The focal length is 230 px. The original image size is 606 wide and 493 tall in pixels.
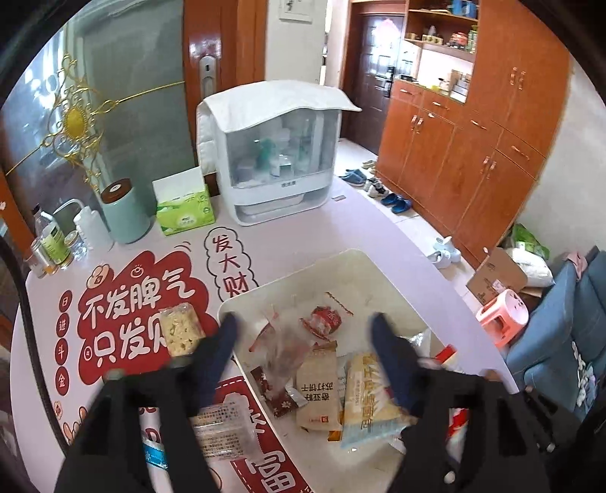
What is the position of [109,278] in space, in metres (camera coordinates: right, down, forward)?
(-0.430, 0.049, 0.389)

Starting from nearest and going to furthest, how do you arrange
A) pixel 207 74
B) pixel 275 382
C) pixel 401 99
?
pixel 275 382 → pixel 207 74 → pixel 401 99

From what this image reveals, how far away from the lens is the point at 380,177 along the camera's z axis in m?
2.089

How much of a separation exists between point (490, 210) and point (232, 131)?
168.0cm

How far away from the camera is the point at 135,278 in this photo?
1.310 ft

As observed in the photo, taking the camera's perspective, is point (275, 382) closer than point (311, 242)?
Yes

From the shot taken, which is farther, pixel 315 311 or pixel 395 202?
pixel 395 202

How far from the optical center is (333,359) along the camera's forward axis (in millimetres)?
298

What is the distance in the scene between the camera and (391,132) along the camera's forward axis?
174.6cm

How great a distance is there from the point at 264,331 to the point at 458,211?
5.720 ft

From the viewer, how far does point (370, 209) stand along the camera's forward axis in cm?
59.6

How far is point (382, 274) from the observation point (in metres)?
0.339

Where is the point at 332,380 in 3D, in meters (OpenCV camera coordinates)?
(0.042, 0.164, 0.278)

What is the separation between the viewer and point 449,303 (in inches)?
16.13

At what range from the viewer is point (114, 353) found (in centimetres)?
28.9

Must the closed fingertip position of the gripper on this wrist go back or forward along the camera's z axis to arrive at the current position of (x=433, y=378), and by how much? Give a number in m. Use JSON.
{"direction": "back", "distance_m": 0.059}

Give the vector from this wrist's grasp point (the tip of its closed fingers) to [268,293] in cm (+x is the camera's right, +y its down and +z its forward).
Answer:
(-4.7, 1.7, 19.7)

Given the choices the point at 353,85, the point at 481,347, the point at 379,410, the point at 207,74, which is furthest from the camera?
the point at 353,85

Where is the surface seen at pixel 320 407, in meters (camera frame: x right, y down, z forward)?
(0.025, 0.196, 0.259)

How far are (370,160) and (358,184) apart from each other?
1.990ft

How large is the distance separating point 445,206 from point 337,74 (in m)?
2.175

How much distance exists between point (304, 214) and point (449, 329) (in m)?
0.415

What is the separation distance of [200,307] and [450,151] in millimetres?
1811

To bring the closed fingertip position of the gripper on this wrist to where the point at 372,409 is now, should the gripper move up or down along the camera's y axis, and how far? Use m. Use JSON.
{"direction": "down", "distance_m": 0.147}

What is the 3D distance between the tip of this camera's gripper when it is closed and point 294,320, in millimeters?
247

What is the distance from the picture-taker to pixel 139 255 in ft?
1.448
